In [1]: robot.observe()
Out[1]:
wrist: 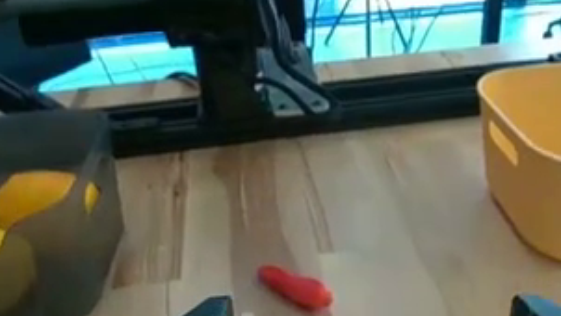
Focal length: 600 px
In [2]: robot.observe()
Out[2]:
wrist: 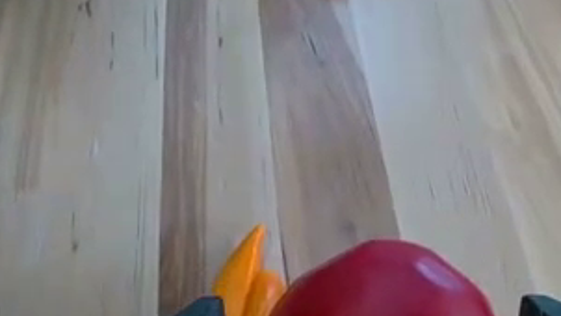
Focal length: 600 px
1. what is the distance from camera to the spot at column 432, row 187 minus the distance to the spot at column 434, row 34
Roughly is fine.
-0.05 m
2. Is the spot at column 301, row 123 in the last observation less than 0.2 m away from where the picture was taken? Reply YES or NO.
NO
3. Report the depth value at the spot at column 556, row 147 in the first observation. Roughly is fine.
0.45 m
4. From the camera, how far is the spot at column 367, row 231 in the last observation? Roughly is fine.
0.22 m
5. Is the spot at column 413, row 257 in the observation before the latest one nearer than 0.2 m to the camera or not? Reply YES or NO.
NO
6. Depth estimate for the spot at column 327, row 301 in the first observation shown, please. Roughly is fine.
0.34 m
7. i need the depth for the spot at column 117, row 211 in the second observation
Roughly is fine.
0.23 m
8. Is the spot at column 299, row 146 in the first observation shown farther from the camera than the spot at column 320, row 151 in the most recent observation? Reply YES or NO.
YES
